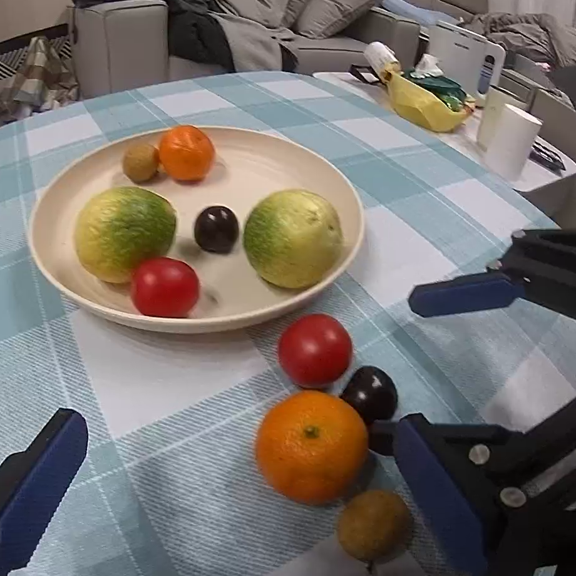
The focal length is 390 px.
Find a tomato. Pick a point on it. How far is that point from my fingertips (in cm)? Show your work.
Where the fingertips would meet: pixel (238, 403), depth ~ 13.1 cm
Tomato: pixel (313, 350), depth ~ 14.9 cm
Forward = object depth - fingertip depth = 14.9 - 13.1 = 1.8 cm
Right of the fingertips ~ 3.0 cm
Down from the fingertips ~ -1.6 cm
Distance = sqrt(forward**2 + right**2 + down**2) = sqrt(1.8**2 + 3.0**2 + (-1.6)**2) = 3.8 cm
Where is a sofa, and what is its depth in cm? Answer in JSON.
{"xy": [329, 53], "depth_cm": 117.2}
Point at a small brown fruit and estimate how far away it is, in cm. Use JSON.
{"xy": [373, 525], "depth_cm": 10.7}
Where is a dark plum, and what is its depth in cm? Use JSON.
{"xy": [370, 394], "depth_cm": 14.0}
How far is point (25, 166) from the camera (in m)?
0.296
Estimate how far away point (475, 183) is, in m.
0.317
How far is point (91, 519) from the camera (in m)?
0.122
